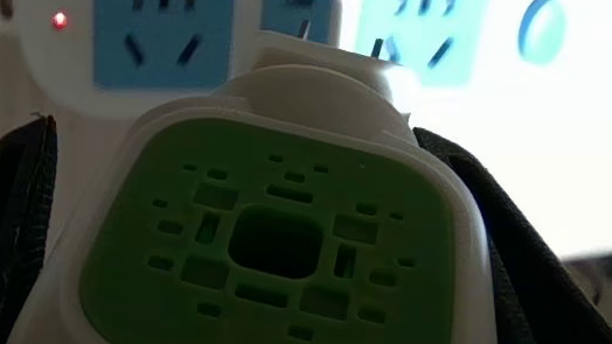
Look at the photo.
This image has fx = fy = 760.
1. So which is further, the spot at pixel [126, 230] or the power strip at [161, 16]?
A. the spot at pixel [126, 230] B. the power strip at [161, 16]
B
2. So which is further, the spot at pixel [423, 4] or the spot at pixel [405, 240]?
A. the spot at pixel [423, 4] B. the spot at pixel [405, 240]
A
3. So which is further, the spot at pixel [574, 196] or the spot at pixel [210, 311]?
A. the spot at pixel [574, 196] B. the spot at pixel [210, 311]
A
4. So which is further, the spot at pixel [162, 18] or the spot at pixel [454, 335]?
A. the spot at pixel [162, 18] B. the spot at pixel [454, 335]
A
